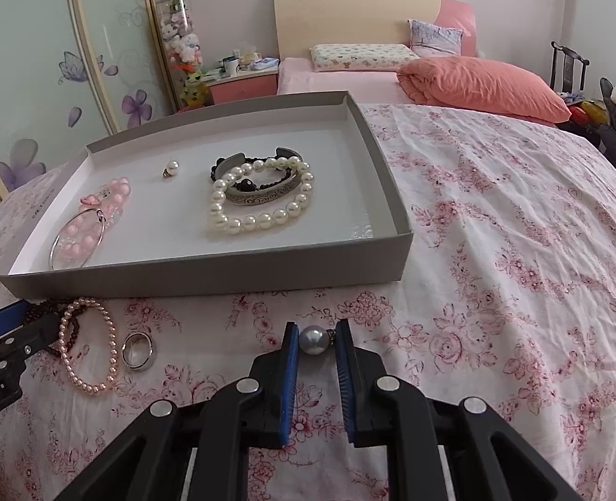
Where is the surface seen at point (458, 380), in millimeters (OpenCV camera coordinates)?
(67, 58, 106)

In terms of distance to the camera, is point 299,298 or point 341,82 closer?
point 299,298

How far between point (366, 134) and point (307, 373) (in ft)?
0.549

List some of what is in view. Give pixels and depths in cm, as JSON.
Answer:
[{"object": "bedspread", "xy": [526, 245], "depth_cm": 15.1}, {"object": "grey pearl pendant", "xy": [314, 339], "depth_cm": 11.9}]

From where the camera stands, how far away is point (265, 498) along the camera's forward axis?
80 millimetres

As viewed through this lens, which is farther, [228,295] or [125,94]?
[125,94]

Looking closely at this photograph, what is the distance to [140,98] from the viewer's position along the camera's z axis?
141.1 cm

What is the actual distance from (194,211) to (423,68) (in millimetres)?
1143

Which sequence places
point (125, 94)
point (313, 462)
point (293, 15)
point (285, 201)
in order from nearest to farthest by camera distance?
point (313, 462) < point (285, 201) < point (125, 94) < point (293, 15)

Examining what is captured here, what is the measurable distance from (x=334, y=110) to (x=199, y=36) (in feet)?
6.746

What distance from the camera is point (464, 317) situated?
0.412 ft

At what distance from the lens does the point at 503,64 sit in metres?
0.824

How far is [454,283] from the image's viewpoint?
139mm

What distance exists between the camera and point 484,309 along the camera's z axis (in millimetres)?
126

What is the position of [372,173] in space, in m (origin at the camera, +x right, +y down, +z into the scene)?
(0.043, -0.052, 0.185)

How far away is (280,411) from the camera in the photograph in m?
0.067

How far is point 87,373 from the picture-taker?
0.382ft

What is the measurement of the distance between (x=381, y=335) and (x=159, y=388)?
11.1 centimetres
